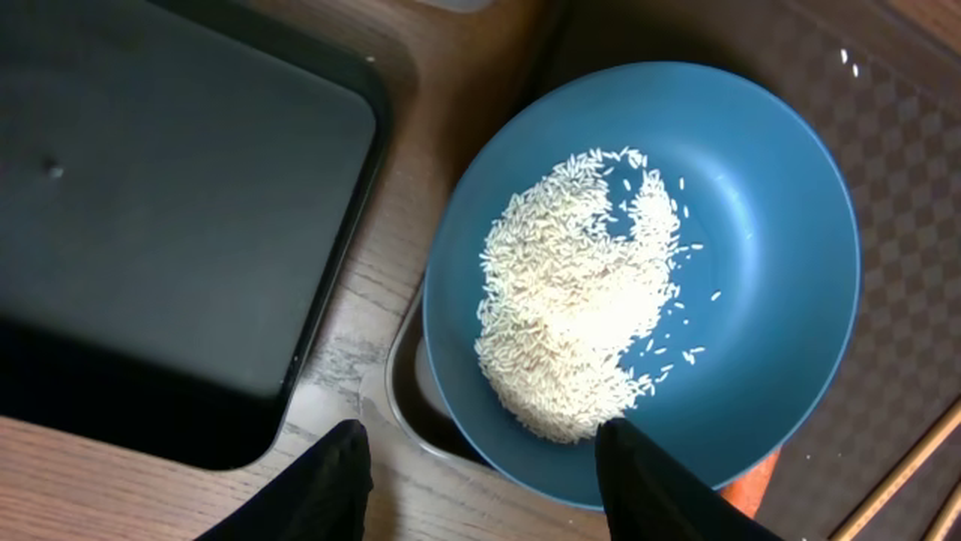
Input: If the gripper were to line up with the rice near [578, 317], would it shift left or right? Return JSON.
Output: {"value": "right"}
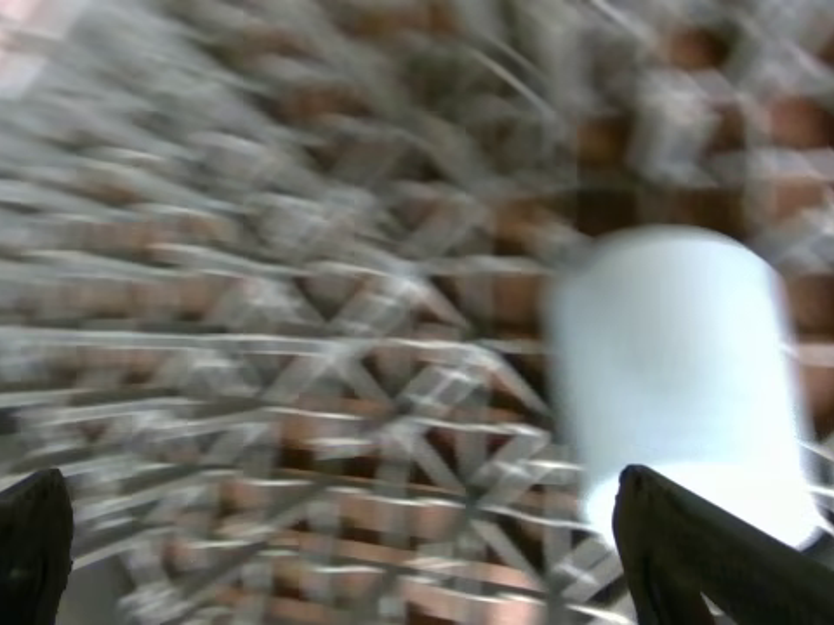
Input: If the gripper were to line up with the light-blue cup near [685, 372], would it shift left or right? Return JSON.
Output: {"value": "right"}
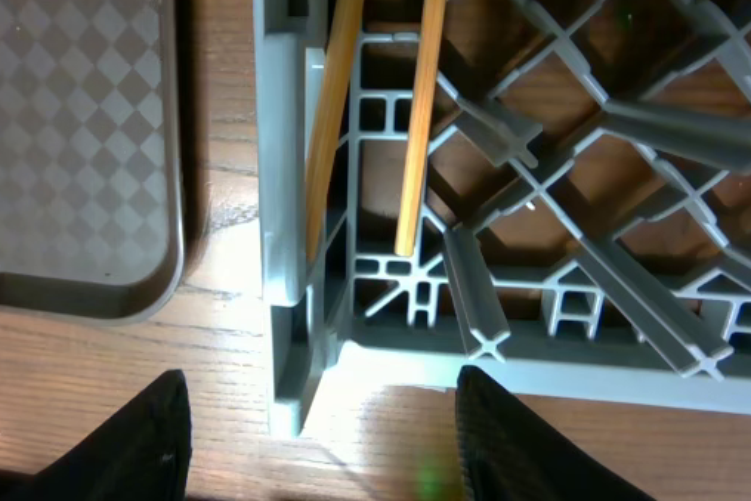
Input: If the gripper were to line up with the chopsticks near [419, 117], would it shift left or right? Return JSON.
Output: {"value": "right"}
